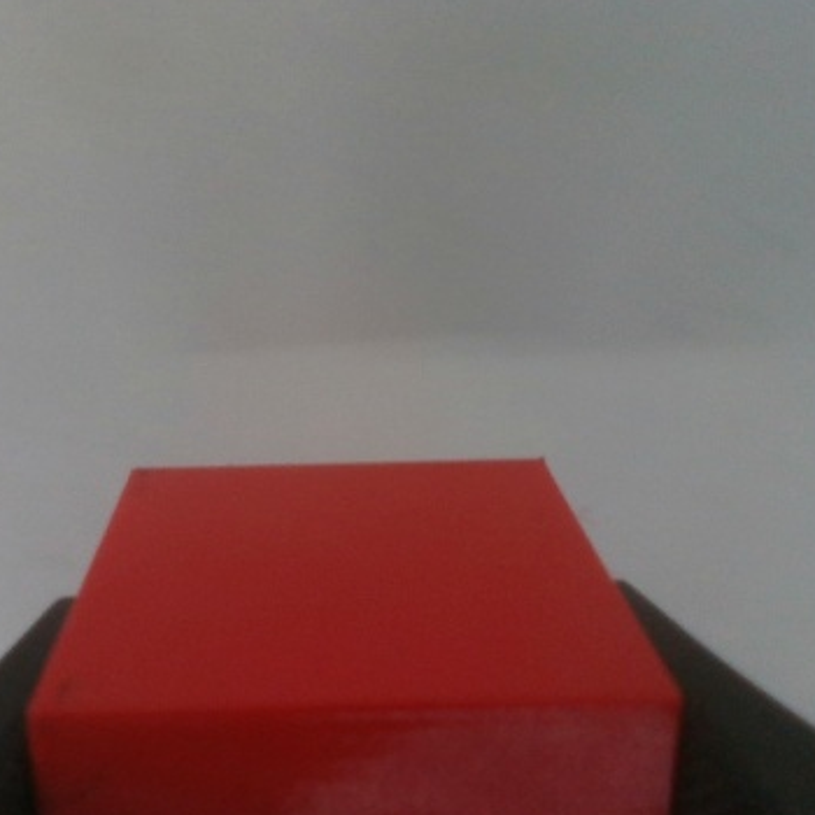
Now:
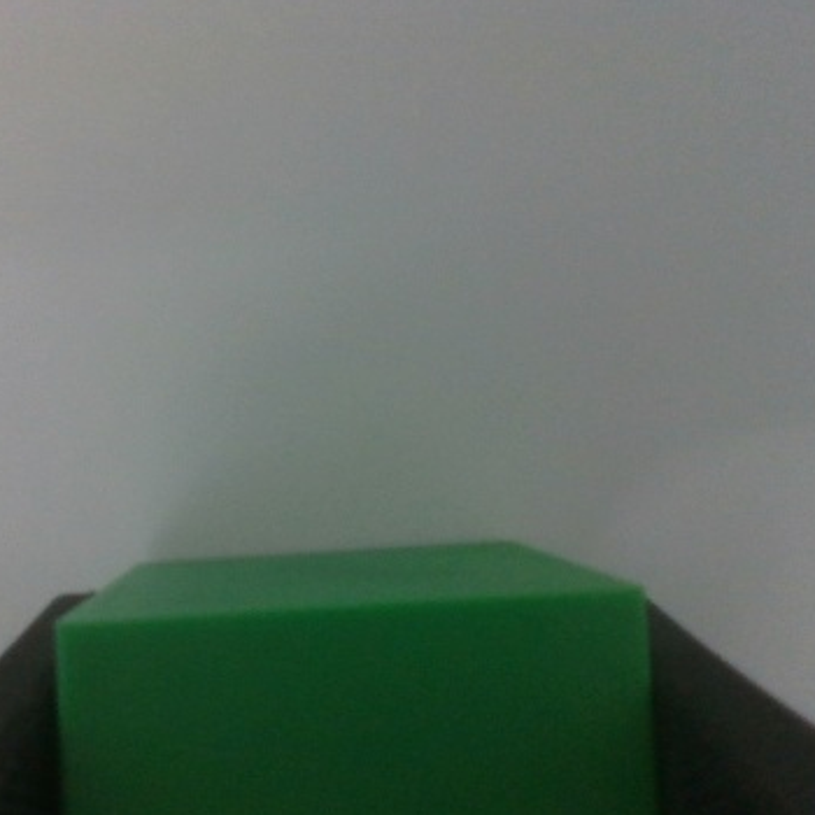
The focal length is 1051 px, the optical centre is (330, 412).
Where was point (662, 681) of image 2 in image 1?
on the gripper
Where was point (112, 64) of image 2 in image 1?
out of view
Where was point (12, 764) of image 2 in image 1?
on the gripper
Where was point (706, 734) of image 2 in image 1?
on the gripper
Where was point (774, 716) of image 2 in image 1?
on the gripper
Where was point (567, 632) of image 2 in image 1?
moved
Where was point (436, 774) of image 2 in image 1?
out of view
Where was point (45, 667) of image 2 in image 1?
on the gripper
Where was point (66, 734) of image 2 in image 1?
on the gripper
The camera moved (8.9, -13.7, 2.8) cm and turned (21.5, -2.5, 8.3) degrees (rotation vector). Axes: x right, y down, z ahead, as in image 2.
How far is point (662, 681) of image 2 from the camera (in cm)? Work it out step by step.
Same point in image 1: it moves with the camera, so can't triangulate
Depth ≈ 9.5 cm
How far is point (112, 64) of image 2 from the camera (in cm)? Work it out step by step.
Same point in image 1: out of view, so can't triangulate
Depth ≈ 15.4 cm
